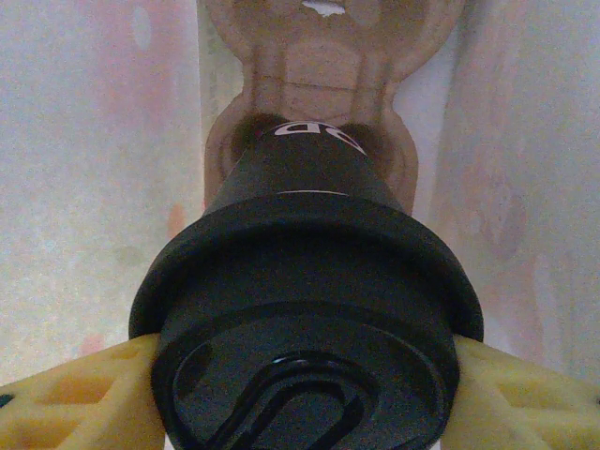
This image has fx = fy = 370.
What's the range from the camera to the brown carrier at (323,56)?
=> 16.6 centimetres
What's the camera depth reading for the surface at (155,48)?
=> 19.9 centimetres
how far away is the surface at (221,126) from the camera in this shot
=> 17.4 centimetres
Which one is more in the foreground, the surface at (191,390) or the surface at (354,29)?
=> The surface at (191,390)
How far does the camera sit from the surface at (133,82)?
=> 20.7 centimetres
